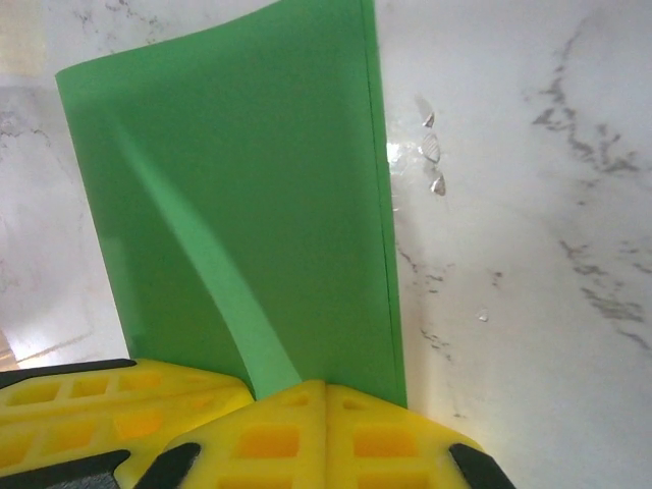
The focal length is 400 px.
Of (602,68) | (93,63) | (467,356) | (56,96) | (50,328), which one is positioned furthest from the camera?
(50,328)

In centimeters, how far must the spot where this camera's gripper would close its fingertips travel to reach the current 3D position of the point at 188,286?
5.1

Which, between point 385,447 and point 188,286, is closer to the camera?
point 385,447

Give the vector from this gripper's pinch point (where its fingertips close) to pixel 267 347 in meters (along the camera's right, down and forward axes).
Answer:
(-0.015, -0.011, 0.007)

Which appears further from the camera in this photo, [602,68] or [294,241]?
[294,241]

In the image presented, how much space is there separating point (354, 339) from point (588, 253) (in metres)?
0.045

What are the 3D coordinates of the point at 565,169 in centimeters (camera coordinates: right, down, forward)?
(3.2, -1.0, 5.2)

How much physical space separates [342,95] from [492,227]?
33mm

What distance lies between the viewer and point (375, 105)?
6.7 centimetres

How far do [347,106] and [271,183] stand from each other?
2.4 centimetres

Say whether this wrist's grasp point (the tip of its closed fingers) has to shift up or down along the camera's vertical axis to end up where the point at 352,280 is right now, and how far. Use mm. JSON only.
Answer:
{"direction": "up", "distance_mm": 30}

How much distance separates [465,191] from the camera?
2.42 inches

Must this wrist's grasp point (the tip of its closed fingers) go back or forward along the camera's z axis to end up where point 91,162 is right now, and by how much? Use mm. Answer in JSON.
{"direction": "forward", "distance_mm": 32}

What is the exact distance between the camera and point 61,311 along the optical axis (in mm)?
203

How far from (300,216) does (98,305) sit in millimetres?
129

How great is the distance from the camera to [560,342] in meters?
0.058

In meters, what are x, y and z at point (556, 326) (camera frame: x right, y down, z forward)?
(0.034, 0.011, 0.058)

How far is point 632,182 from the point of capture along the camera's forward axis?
4.8 centimetres

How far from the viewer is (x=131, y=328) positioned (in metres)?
0.140

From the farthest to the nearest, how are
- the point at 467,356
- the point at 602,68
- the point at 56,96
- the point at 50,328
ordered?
the point at 50,328, the point at 56,96, the point at 467,356, the point at 602,68

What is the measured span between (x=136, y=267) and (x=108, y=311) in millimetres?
49

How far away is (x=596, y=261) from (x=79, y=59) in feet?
0.484

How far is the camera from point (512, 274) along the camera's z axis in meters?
0.060

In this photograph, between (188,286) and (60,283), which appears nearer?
(188,286)

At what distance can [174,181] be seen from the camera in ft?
0.342

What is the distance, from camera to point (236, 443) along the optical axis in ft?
0.217

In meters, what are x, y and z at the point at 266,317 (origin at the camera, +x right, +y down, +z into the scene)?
(-0.014, 0.017, 0.097)
